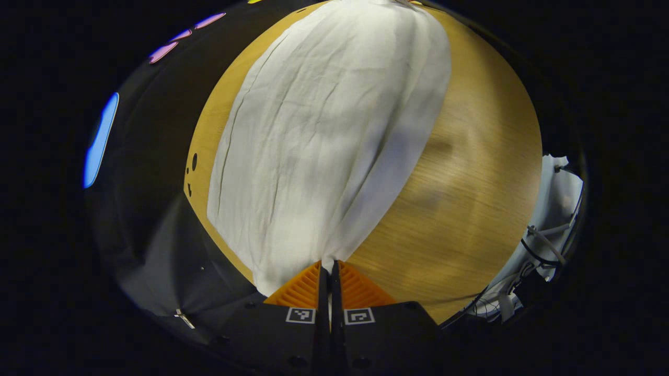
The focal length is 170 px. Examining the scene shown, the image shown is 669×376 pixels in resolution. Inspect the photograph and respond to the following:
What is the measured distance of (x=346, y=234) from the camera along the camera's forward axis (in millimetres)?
136

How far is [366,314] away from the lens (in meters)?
0.060

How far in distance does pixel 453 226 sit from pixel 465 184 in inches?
1.45

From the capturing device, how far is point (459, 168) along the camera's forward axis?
97 mm

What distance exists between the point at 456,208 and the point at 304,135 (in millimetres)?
152

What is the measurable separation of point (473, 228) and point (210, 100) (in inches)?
25.89

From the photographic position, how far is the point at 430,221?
110 millimetres

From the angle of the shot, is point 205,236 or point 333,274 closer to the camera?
point 333,274

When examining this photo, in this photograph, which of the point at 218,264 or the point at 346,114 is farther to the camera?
the point at 218,264

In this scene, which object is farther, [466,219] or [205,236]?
[205,236]

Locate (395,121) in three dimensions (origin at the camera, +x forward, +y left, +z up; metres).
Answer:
(0.113, -0.047, 0.061)

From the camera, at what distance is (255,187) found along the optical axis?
0.620ft

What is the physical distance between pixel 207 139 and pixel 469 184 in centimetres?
48.7

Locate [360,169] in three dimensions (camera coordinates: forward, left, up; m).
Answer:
(0.128, -0.020, 0.019)

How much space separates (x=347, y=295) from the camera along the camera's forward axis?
86 mm

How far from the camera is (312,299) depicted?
84 millimetres

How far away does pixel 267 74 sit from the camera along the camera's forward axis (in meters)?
0.190
